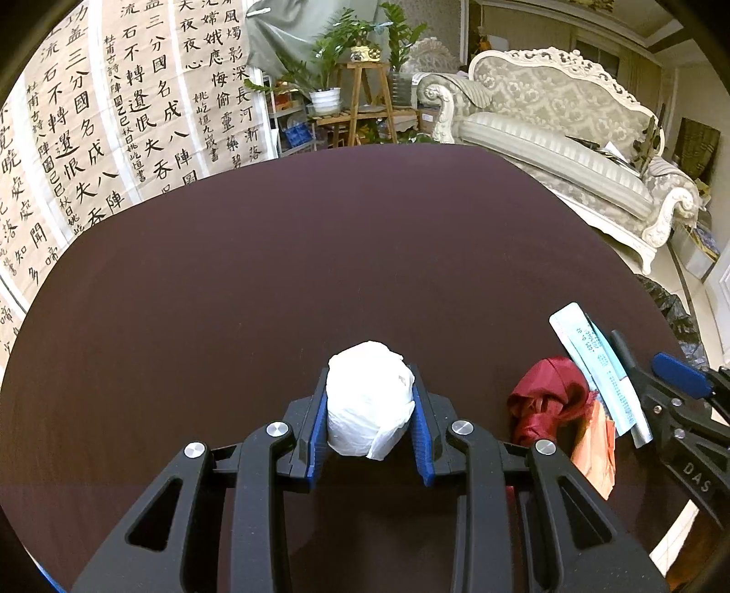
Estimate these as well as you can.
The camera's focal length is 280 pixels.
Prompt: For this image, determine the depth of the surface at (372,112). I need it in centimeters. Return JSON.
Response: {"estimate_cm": 114.2}

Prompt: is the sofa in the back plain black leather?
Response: no, it's pale patterned fabric with a carved white frame

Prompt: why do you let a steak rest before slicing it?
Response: so it keeps more of its juices

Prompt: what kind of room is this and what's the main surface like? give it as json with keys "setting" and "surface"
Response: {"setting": "living room", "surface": "dark brown tabletop"}

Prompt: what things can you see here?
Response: crumpled white ball, red cloth, light blue packet, orange wrapper, gripper, sofa, plants, calligraphy sheets

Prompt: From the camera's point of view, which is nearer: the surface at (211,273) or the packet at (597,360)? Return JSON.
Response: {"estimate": "packet at (597,360)"}

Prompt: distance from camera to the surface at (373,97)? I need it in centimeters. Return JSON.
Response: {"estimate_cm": 118.6}

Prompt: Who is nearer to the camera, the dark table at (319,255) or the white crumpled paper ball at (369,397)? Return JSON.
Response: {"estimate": "white crumpled paper ball"}

